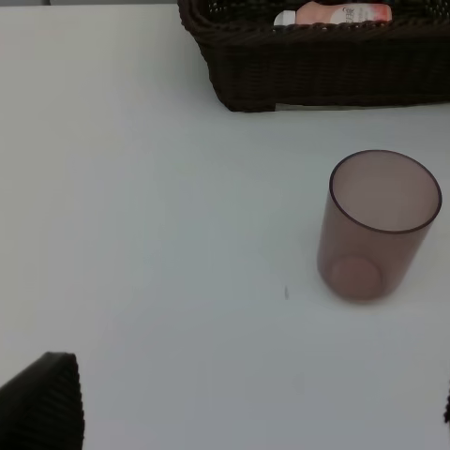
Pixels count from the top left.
[request] The mauve cup's position minus the fingertip position, in camera axes x right, y down, z forward, units of centimetres: what is it?
[reply] (9.0, -5.2, 26.5)
